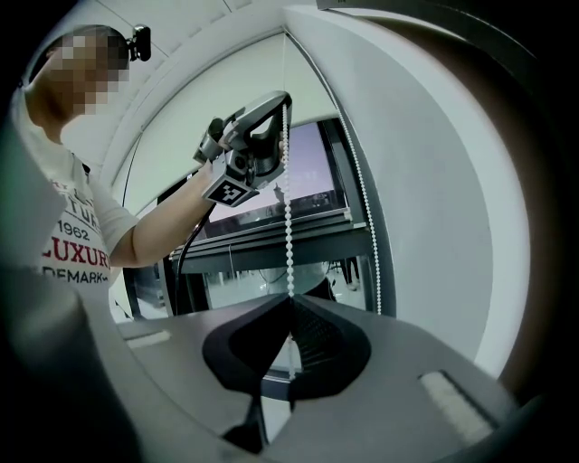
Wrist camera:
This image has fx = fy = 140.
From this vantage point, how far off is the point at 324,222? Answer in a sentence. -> The range from the camera to the point at 324,222 is 36.4 centimetres.
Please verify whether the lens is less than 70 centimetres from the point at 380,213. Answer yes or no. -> yes
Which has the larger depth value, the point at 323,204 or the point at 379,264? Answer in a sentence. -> Between the point at 379,264 and the point at 323,204, the one that lies farther from the camera is the point at 323,204.
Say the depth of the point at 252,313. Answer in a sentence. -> The point at 252,313 has a depth from the camera of 7.1 centimetres.
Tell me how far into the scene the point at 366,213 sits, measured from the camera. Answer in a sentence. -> Relative to the camera, the point at 366,213 sits at a depth of 32.5 centimetres.
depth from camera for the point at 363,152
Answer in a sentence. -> Measured from the camera, the point at 363,152 is 30.4 centimetres away.
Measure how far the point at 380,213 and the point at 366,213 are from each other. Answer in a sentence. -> The actual distance between the point at 380,213 and the point at 366,213 is close to 3.9 centimetres.
